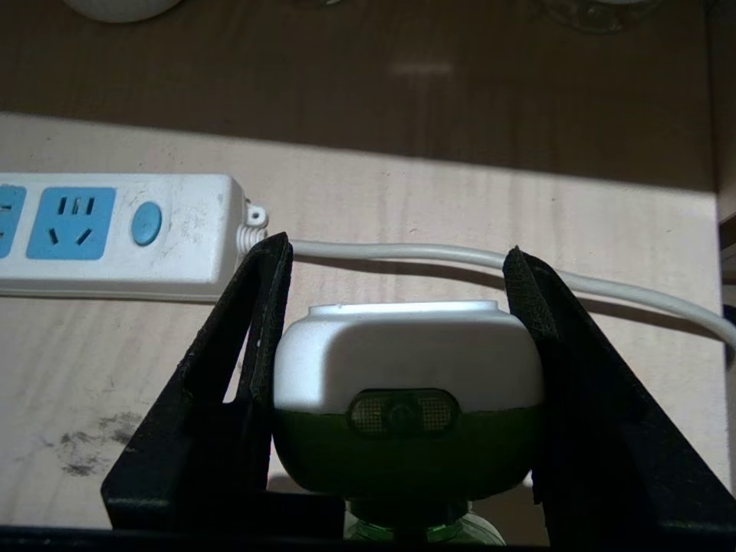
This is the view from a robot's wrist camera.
Distance of point 652,138 from camera < 20 cm? No.
Where along the depth axis is point 515,60, counting from the camera? 26.4 cm.
Is point 118,57 more remote from the camera than point 128,181? Yes.
What's the spatial distance between point 128,181 and point 504,50? 20.2 cm.
